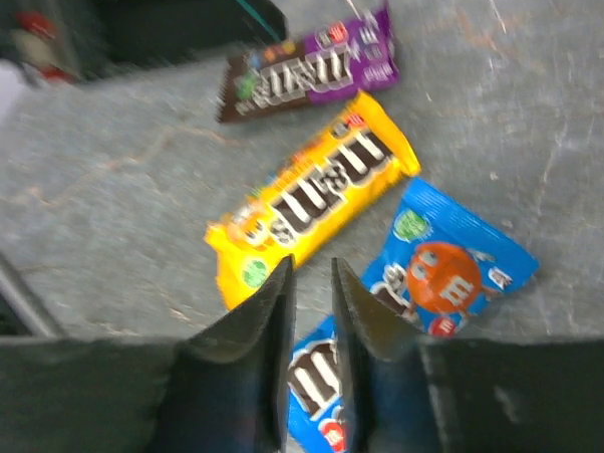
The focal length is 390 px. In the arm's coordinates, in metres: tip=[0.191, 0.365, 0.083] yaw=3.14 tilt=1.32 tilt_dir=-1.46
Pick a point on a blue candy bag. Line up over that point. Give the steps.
Blue candy bag: at (442, 254)
Where the gripper would land: (367, 300)
Offset right in the image ≈ 0.044 m
Offset up in the image ≈ 0.010 m
Image right, in the arm's axes = (cos(yaw), sin(yaw)) = (cos(3.14), sin(3.14)) = (-1.000, 0.002)
Image up, in the arm's axes = (-sin(yaw), cos(yaw)) = (-0.002, -1.000)
Move = offset right * image right + offset up * image up = 0.044 * (-1.000, 0.002) + 0.010 * (-0.002, -1.000) = (-0.044, -0.010) m
New position = tip + move = (0.191, 0.365) + (-0.044, -0.010) = (0.147, 0.355) m
Distance to move = sqrt((-0.044)^2 + (-0.010)^2) = 0.045 m
Lined up before the move (within 0.02 m)? 0.045 >= 0.02, so no
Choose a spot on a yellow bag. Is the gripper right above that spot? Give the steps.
Yellow bag: at (359, 156)
Where the gripper would land: (367, 300)
Offset right in the image ≈ 0.009 m, ignoring height (the point only appears left of the landing spot because of the viewpoint)
Offset up in the image ≈ 0.071 m
Image right, in the arm's axes = (cos(yaw), sin(yaw)) = (cos(3.14), sin(3.14)) = (-1.000, 0.002)
Image up, in the arm's axes = (-sin(yaw), cos(yaw)) = (-0.002, -1.000)
Move = offset right * image right + offset up * image up = 0.009 * (-1.000, 0.002) + 0.071 * (-0.002, -1.000) = (-0.009, -0.071) m
New position = tip + move = (0.191, 0.365) + (-0.009, -0.071) = (0.182, 0.294) m
Distance to move = sqrt((-0.009)^2 + (-0.071)^2) = 0.072 m
Lined up (within 0.02 m)? 0.072 >= 0.02, so no
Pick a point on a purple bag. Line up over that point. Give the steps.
Purple bag: at (344, 58)
Where the gripper would land: (367, 300)
Offset right in the image ≈ 0.003 m
Offset up in the image ≈ 0.144 m
Image right, in the arm's axes = (cos(yaw), sin(yaw)) = (cos(3.14), sin(3.14)) = (-1.000, 0.002)
Image up, in the arm's axes = (-sin(yaw), cos(yaw)) = (-0.002, -1.000)
Move = offset right * image right + offset up * image up = 0.003 * (-1.000, 0.002) + 0.144 * (-0.002, -1.000) = (-0.003, -0.144) m
New position = tip + move = (0.191, 0.365) + (-0.003, -0.144) = (0.188, 0.221) m
Distance to move = sqrt((-0.003)^2 + (-0.144)^2) = 0.144 m
Lined up before the move (within 0.02 m)? 0.144 >= 0.02, so no
